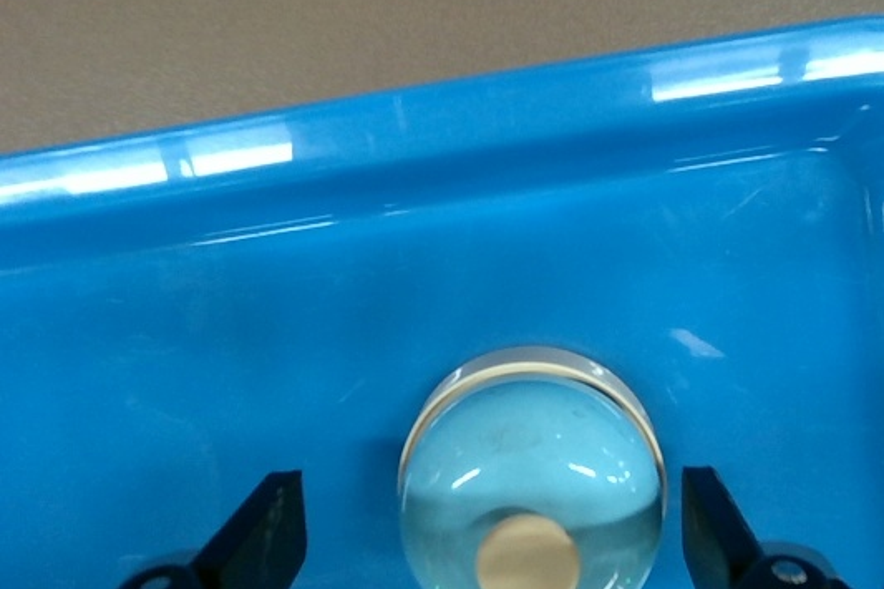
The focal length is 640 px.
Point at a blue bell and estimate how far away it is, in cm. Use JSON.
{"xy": [534, 483], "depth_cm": 13.0}
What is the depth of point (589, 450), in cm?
13.4
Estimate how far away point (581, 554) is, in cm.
12.9
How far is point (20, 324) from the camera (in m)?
0.17
